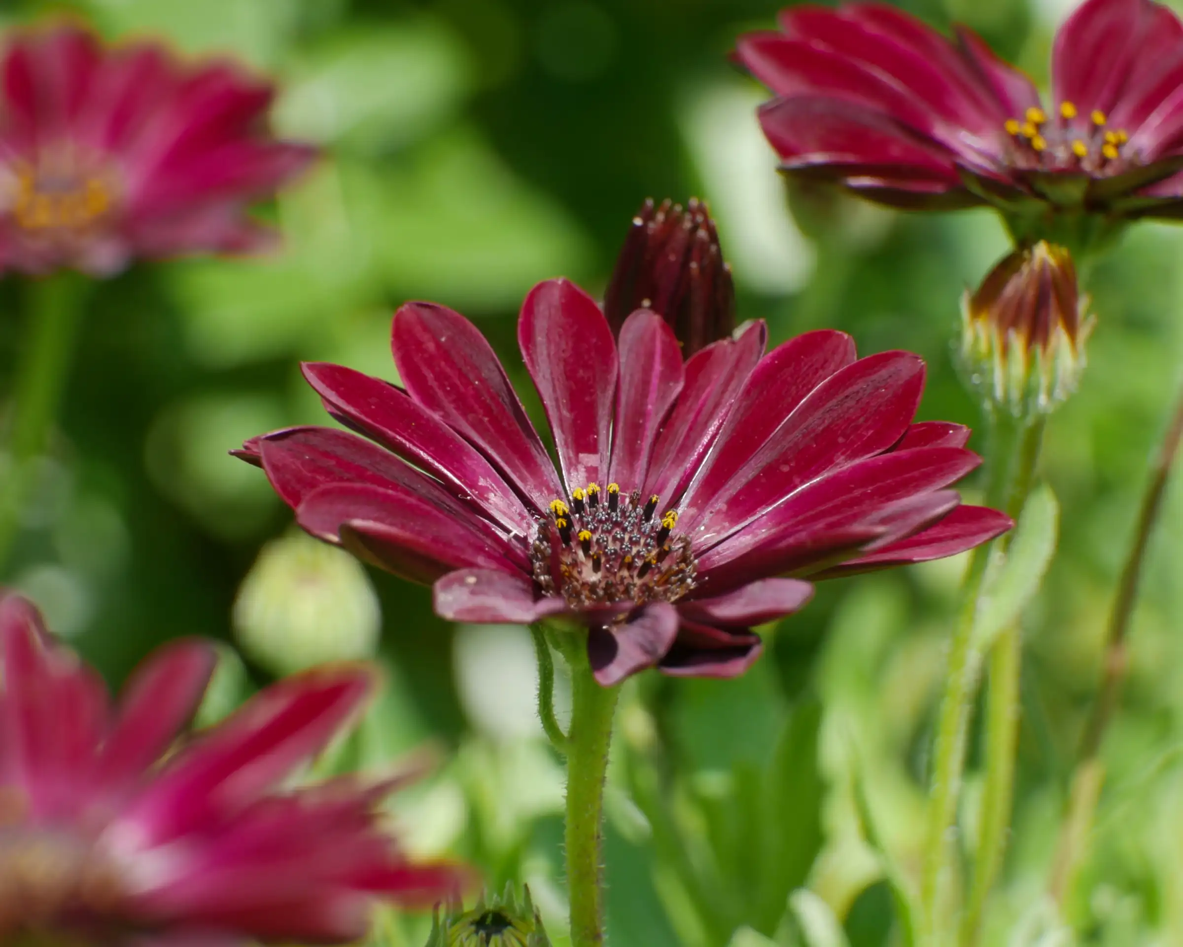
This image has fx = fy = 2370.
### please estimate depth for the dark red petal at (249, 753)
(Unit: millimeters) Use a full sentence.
Looking through the camera, the dark red petal at (249, 753) is about 143 millimeters away.

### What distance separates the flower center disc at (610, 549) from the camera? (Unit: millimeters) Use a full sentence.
Measured from the camera, the flower center disc at (610, 549) is 186 millimeters away.

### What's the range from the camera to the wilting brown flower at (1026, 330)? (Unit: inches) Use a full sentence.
In camera coordinates, the wilting brown flower at (1026, 330) has a depth of 7.1 inches.

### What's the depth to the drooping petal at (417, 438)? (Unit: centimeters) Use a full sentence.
The range from the camera to the drooping petal at (417, 438) is 17.3 centimeters.

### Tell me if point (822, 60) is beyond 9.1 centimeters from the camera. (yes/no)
yes

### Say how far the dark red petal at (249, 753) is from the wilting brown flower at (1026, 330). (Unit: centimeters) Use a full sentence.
The 3D distance between the dark red petal at (249, 753) and the wilting brown flower at (1026, 330) comes to 7.1 centimeters.

